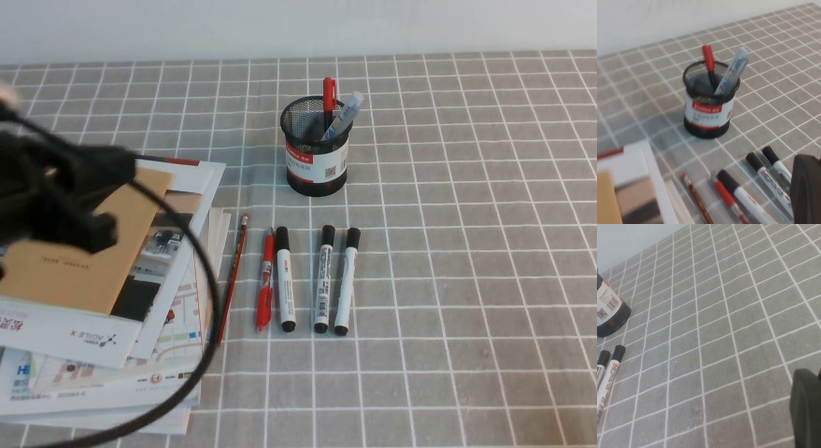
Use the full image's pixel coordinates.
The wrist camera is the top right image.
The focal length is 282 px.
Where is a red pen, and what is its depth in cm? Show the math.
Position in the image: (708, 59)
Edge pixels: (705, 45), (716, 88)
Span in pixels = √((716 − 705)² + (88 − 45)²) = 44 px
Physical span ≈ 7.1 cm
Depth = focal length × physical span / span in pixels = 282 × 7.1 / 44 = 45.5 cm
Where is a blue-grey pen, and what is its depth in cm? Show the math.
Position in the image: (731, 70)
Edge pixels: (721, 94), (746, 50)
Span in pixels = √((746 − 721)² + (94 − 50)²) = 51 px
Physical span ≈ 7.6 cm
Depth = focal length × physical span / span in pixels = 282 × 7.6 / 51 = 42.0 cm
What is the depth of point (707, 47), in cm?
44.7
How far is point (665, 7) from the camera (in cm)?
64.2
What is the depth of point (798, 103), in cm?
56.4
